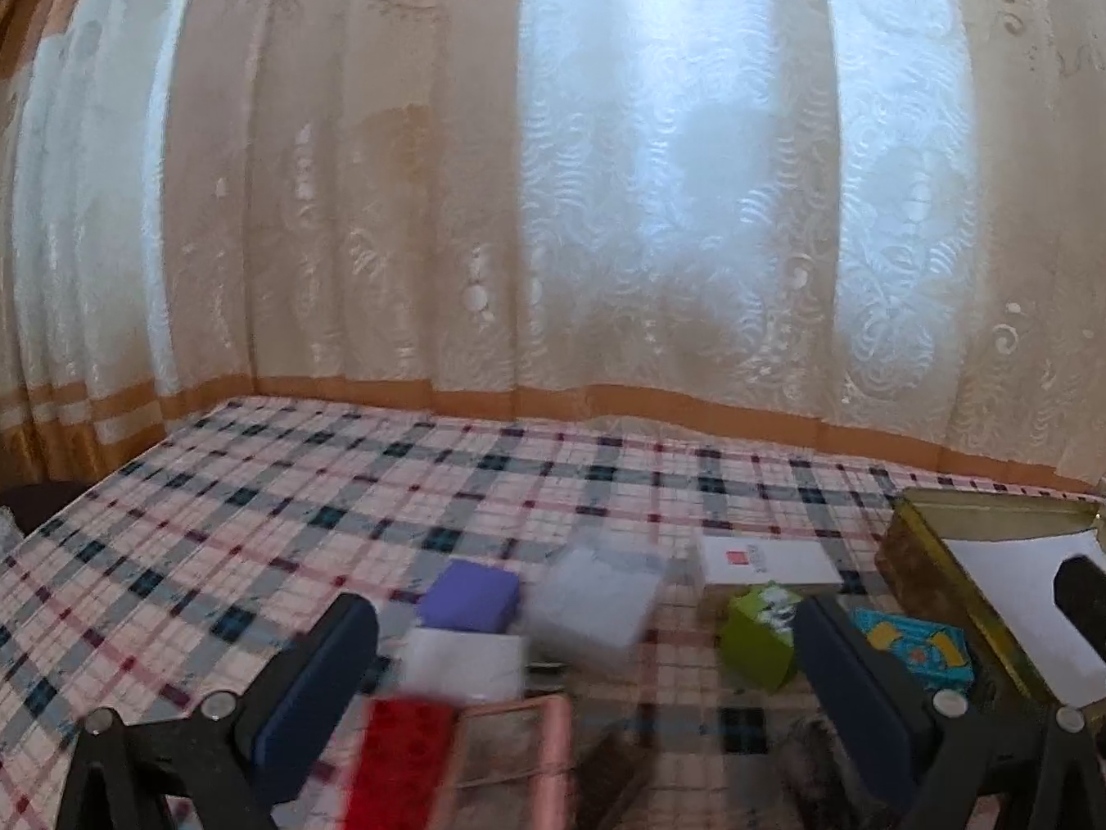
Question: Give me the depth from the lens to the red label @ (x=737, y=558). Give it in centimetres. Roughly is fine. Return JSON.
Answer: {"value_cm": 25}

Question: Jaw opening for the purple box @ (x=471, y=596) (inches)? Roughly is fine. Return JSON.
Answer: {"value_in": 2}

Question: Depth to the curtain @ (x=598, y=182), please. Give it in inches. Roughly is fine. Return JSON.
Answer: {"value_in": 14}

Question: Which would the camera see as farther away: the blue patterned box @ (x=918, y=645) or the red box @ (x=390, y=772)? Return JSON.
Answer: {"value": "blue patterned box"}

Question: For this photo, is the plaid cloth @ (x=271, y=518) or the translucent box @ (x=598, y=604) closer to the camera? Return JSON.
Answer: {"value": "translucent box"}

